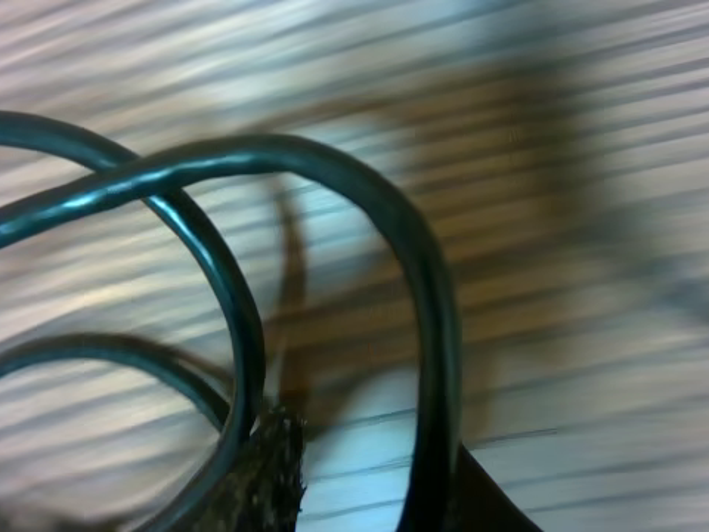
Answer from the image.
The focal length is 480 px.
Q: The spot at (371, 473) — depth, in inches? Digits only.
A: 3.9
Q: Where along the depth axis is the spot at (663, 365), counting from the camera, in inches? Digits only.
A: 3.4
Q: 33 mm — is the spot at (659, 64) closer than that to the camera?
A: no
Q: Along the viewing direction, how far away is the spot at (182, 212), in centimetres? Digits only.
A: 8.2
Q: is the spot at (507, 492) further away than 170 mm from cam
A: no
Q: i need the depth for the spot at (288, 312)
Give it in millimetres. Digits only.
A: 92
